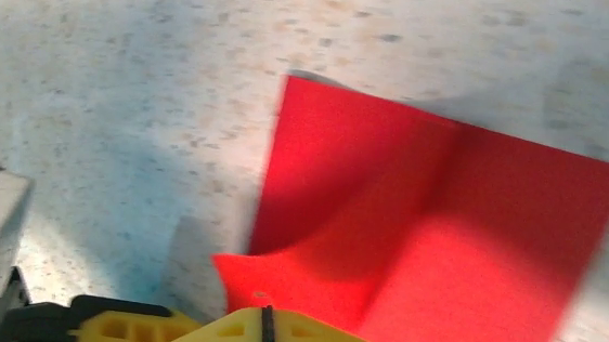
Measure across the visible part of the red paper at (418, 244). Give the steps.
Actual span ≈ 9.2 cm
Edge pixels: (265, 181), (565, 305)
Apparent span = √((565 - 265)² + (305 - 181)²) = 325 px
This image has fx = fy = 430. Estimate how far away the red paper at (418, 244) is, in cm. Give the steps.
Depth = focal length × actual span / apparent span = 430 × 9.2 / 325 = 12.2 cm
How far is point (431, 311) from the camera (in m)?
0.121
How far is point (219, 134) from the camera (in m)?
0.163
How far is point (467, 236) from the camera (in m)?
0.113
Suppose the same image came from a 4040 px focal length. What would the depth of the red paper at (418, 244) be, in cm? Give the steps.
Depth = focal length × actual span / apparent span = 4040 × 9.2 / 325 = 114.4 cm
